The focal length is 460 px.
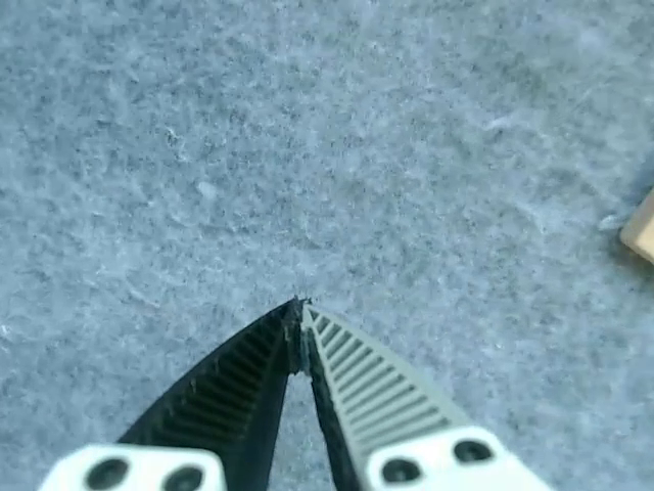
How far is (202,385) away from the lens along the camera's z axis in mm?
93

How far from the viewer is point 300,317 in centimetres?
12.3

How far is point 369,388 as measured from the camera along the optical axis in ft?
0.302

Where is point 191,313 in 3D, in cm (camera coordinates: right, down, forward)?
(-4.4, 2.2, 14.9)

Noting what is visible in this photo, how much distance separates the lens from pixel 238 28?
13.3 centimetres

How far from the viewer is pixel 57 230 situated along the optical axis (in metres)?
0.144

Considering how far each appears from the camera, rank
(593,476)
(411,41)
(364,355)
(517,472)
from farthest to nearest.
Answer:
(593,476) > (411,41) > (364,355) > (517,472)

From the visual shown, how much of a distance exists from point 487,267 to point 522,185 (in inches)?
1.08

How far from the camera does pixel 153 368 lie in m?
0.152

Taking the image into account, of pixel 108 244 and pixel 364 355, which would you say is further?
pixel 108 244

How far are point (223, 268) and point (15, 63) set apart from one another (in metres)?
0.085

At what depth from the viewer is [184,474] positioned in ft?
0.234

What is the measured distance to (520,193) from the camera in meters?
0.143

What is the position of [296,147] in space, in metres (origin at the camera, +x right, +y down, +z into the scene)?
(-0.009, -0.030, 0.140)

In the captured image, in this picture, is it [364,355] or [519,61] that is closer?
[364,355]

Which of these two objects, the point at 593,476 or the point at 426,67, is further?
the point at 593,476

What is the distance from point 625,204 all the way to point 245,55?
124 millimetres

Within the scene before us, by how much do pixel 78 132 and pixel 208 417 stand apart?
9.9cm

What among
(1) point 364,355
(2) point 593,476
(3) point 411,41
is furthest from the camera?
(2) point 593,476

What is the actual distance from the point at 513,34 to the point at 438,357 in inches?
3.99

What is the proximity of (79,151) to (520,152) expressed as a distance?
133mm

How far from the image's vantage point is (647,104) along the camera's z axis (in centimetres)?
13.8

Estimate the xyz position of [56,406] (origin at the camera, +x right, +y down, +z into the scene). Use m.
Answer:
(-0.090, 0.053, 0.154)
